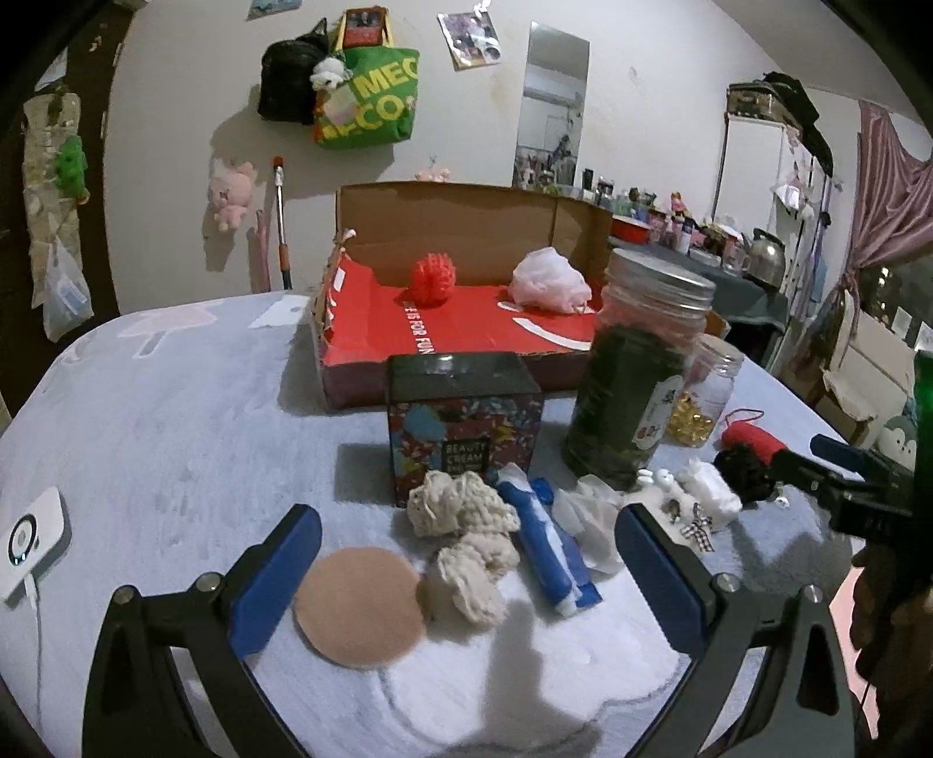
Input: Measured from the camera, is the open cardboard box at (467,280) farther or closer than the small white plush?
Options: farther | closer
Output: farther
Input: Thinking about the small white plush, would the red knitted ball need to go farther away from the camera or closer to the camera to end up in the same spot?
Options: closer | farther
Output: closer
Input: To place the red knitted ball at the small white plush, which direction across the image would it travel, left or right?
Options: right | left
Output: right
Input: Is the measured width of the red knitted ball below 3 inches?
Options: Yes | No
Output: Yes
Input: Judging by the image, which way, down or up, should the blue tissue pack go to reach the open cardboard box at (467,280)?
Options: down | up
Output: up
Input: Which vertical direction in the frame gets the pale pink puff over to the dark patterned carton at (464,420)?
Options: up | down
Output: down
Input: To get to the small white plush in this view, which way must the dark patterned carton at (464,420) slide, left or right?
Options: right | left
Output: right
